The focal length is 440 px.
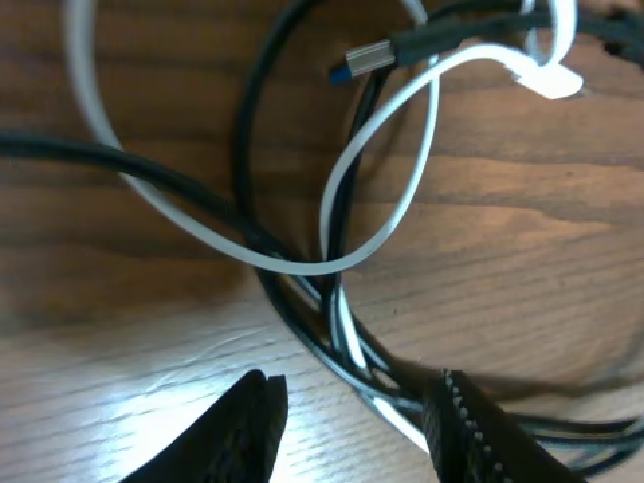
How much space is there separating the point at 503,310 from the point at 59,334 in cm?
13.1

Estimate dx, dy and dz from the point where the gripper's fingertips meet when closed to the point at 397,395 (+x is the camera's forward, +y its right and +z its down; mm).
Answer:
(35, 16, 13)

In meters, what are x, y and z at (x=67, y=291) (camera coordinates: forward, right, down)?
(0.109, -0.061, 0.012)

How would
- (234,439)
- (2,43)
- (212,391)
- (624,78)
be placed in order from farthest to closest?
(624,78) > (212,391) > (2,43) > (234,439)

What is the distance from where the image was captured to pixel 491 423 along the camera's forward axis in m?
0.068

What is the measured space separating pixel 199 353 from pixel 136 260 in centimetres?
3.0

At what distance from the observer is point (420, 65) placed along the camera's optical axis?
0.405 ft

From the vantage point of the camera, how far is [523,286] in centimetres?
14.7

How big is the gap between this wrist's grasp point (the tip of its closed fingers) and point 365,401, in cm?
4.3

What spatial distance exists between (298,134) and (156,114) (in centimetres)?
3.5

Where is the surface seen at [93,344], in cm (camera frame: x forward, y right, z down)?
(11.2, -5.7, 2.6)

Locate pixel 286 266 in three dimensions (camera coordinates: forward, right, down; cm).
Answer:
(11.3, -0.9, 0.6)

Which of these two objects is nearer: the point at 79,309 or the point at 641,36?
the point at 79,309

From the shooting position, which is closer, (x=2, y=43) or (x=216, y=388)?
(x=2, y=43)

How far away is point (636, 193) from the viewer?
15.7 centimetres

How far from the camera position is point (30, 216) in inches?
4.13

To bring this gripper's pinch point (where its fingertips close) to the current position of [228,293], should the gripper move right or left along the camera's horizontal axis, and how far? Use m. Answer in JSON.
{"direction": "left", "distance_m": 0.032}

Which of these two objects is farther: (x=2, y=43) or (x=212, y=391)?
(x=212, y=391)

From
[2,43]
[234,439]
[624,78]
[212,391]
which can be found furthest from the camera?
[624,78]

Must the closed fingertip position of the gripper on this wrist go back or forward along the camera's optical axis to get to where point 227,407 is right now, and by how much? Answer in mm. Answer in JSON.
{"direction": "back", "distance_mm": 18}

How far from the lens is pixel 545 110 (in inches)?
5.51

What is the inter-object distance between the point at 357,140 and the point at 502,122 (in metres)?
0.054

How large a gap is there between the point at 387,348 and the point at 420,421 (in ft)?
0.088

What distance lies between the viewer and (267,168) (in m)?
0.118

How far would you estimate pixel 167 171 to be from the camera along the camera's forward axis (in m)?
0.107

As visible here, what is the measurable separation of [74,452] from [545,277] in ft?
0.499

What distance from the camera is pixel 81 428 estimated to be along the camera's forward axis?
114 mm
